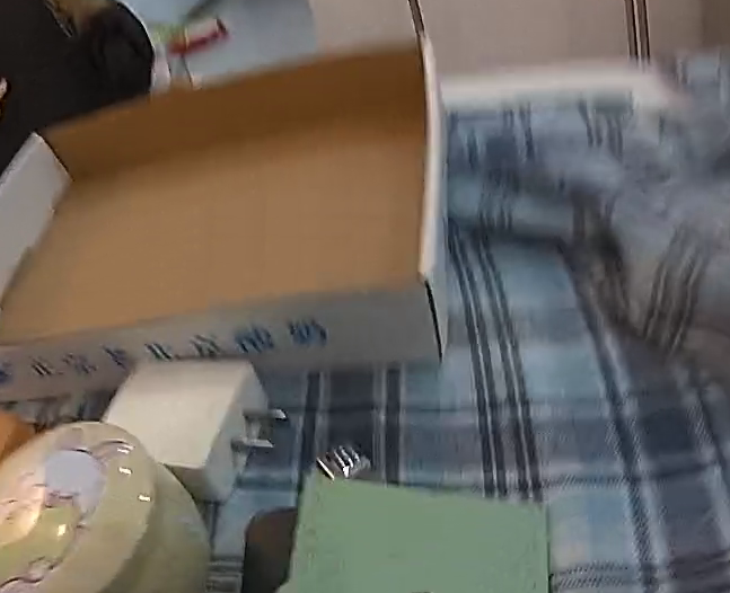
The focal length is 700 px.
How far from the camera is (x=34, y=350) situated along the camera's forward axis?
0.816 ft

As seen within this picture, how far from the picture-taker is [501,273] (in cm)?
27.1

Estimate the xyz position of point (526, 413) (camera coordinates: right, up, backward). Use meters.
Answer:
(0.052, -0.036, -0.217)

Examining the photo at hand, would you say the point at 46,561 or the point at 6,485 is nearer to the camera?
the point at 46,561

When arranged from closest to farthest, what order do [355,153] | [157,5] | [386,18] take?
[355,153] < [386,18] < [157,5]

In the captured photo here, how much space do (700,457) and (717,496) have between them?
0.015 m

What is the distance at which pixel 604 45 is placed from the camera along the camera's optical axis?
5.110ft

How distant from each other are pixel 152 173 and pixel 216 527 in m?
0.245

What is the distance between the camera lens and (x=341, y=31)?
1.688 metres

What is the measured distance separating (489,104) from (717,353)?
0.218 meters

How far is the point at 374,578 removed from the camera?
0.164m

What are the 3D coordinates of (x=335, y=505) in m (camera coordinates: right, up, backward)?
(-0.008, -0.056, -0.181)

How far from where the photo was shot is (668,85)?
0.373 metres

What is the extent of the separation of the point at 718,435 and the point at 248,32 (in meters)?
3.334

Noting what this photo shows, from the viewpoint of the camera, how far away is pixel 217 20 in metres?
3.315

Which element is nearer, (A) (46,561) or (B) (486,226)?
(A) (46,561)

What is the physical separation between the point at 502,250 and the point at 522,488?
116mm

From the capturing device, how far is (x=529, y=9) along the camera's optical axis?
154.1 cm

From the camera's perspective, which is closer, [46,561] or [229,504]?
[46,561]

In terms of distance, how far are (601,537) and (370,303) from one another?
100 millimetres

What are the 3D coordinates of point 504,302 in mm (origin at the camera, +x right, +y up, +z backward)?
(53, -1, -259)

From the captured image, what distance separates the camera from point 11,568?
0.155m

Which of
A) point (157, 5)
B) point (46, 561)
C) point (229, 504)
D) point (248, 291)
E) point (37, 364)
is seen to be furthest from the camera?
point (157, 5)
